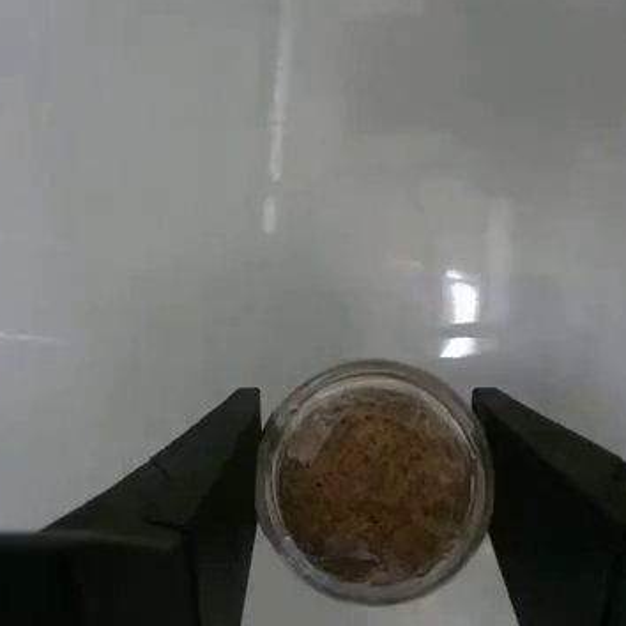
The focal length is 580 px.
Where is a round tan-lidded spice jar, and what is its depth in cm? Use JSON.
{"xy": [375, 460], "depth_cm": 8.6}
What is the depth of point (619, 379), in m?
0.159
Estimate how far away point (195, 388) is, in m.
0.166
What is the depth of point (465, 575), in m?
0.160
